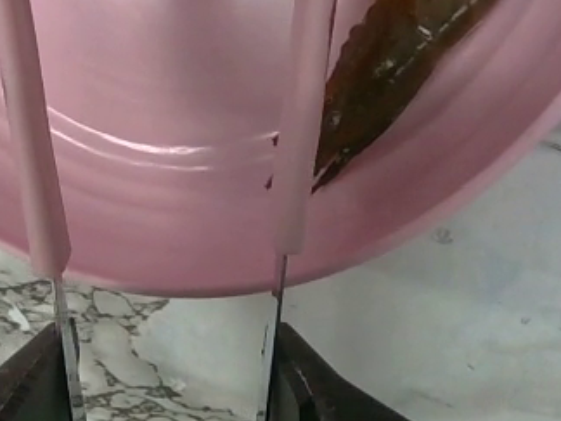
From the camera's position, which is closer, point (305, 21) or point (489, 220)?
point (305, 21)

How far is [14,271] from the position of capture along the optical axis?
200 millimetres

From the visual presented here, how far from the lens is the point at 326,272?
0.15 meters

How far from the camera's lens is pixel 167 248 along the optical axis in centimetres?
16.7

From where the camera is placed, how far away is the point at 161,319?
0.630ft

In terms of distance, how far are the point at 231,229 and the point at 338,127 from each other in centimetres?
3.7

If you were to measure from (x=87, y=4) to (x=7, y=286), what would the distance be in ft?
0.30

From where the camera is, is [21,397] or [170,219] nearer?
[21,397]

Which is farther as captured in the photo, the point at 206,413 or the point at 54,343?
the point at 206,413

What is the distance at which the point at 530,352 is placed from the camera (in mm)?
167

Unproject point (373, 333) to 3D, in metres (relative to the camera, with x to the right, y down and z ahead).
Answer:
(0.023, 0.032, 0.176)

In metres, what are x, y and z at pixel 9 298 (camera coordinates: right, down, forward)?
(-0.085, 0.028, 0.205)

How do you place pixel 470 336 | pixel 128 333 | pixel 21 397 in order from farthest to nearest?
pixel 128 333 > pixel 470 336 > pixel 21 397

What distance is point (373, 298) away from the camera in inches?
6.79

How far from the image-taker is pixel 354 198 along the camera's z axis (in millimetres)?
153

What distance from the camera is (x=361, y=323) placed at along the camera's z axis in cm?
17.6

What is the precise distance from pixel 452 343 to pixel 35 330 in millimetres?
124

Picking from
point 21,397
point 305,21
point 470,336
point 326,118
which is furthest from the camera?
point 470,336

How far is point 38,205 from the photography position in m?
0.11

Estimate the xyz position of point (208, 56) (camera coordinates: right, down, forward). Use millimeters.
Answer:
(-17, -35, 158)

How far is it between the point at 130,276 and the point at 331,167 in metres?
0.05

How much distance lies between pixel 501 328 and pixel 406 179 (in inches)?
1.87

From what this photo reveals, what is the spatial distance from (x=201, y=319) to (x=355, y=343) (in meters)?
0.04
